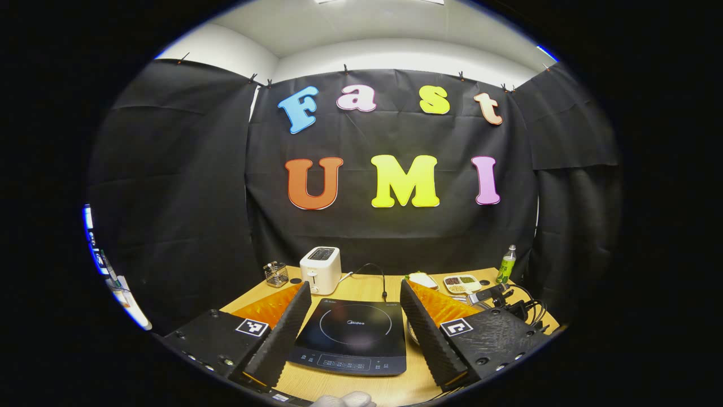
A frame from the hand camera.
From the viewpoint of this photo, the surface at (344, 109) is 88.6 cm away.
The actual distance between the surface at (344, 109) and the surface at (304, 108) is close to 24.8 cm.
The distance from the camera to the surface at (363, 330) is 37.2 cm.
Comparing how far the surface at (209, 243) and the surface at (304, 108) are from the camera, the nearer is the surface at (209, 243).
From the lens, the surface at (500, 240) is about 78.6 cm away.
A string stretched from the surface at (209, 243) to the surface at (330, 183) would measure 73.9 cm.
